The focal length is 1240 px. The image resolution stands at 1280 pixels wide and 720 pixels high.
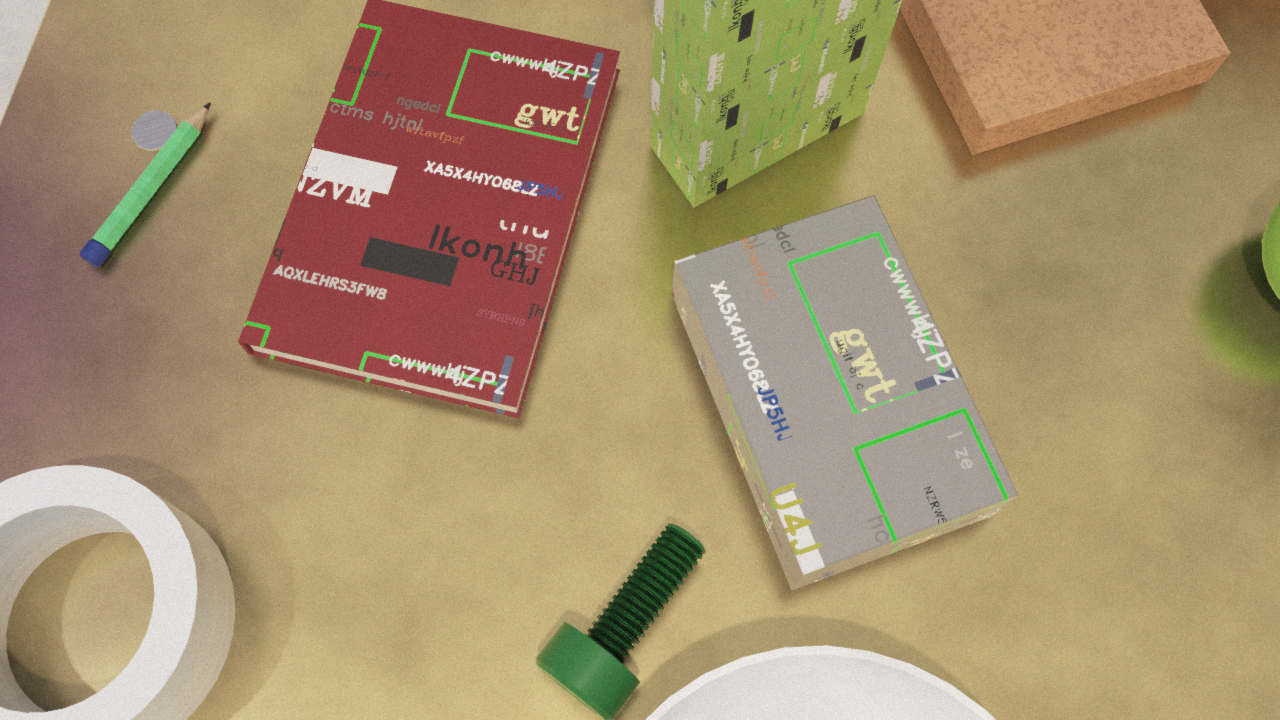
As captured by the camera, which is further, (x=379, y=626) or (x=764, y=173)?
(x=764, y=173)

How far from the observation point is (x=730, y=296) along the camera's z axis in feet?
1.687

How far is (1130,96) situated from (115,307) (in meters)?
0.472

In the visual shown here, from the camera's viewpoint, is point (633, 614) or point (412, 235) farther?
point (412, 235)

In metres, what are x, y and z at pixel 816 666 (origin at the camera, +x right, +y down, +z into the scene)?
(0.064, 0.112, 0.453)

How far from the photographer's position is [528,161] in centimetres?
55.9

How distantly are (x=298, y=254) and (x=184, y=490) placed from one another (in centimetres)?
11.1

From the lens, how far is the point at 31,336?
0.546 metres

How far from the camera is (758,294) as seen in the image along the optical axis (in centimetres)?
51.5

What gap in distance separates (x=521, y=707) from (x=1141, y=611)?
255 mm

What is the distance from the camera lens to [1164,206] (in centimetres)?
57.3

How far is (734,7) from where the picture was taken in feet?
1.426

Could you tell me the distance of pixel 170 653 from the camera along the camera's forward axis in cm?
45.3

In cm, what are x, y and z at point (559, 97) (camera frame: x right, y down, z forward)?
(-3.7, -12.0, 57.1)

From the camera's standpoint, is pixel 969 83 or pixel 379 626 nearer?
pixel 379 626

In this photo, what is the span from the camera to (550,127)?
56.5 centimetres

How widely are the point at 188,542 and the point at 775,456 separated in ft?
0.742
